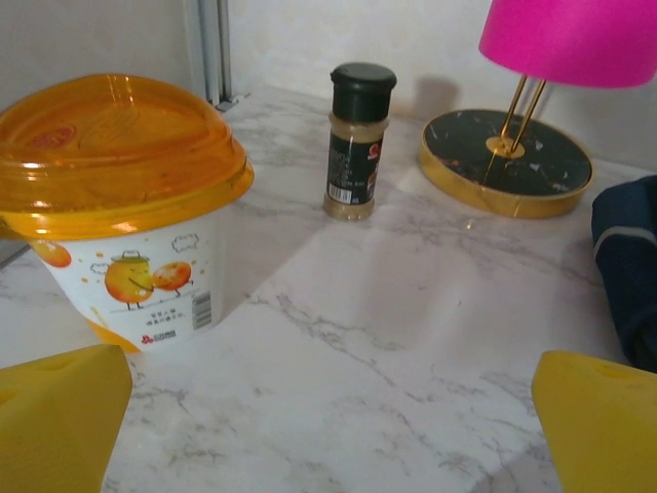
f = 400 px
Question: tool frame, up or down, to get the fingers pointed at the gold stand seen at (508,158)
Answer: down

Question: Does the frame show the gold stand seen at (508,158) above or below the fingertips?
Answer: above

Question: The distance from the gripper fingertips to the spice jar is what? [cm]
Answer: about 19 centimeters

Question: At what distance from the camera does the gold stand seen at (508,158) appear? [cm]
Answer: about 36 centimeters

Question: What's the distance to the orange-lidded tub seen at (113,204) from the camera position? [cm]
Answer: about 13 centimeters

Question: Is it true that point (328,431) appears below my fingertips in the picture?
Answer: yes

